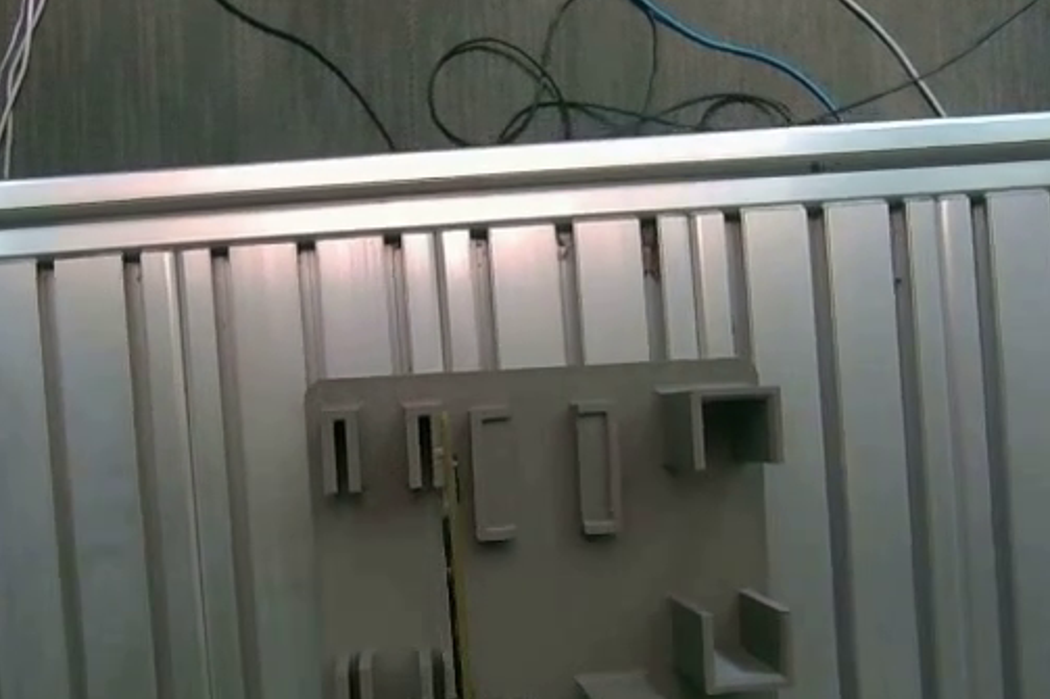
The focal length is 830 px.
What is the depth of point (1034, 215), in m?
0.388
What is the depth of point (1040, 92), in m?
1.241
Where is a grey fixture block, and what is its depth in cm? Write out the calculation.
Location: (758, 666)
Opposite edges: (672, 648), (790, 638)
Size in the image = √((790 − 672)² + (648 − 638)²) = 118 px
Real size ≈ 5.0 cm
Depth = focal length × real size ÷ size in the image = 830 × 5.0 ÷ 118 = 35.2 cm
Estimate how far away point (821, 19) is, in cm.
122.2
